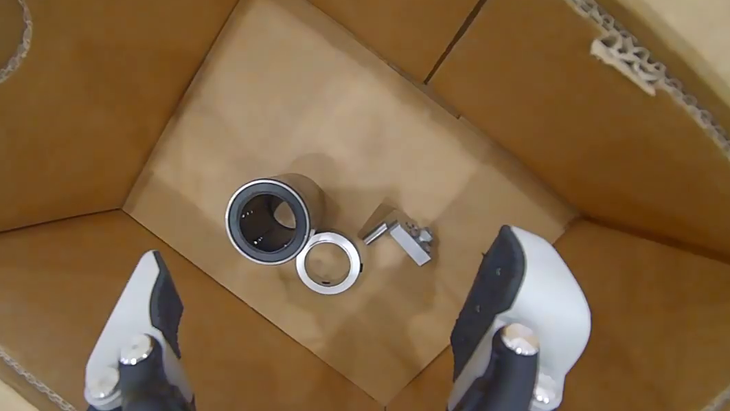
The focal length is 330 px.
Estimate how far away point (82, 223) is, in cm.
23.5
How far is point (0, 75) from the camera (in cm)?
13.0
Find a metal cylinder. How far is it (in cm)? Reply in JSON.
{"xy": [274, 216], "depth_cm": 25.0}
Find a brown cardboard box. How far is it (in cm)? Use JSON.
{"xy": [118, 58], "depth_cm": 17.8}
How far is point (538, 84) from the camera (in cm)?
12.4
